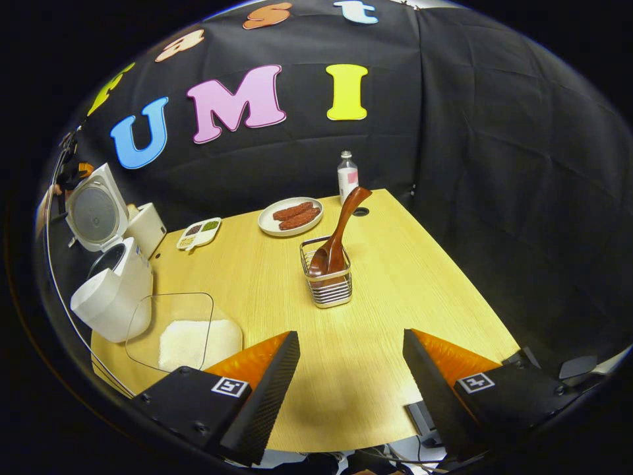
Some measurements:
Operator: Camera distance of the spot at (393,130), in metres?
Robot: I'd say 0.725 m.
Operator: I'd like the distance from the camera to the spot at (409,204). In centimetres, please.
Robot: Depth: 97.9 cm.
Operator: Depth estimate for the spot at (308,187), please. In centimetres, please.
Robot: 83.5 cm or so.
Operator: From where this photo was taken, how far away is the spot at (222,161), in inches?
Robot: Roughly 27.7 in.
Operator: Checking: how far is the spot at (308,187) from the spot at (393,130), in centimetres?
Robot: 44.8 cm
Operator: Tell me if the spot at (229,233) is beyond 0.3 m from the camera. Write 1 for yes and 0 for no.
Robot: 1
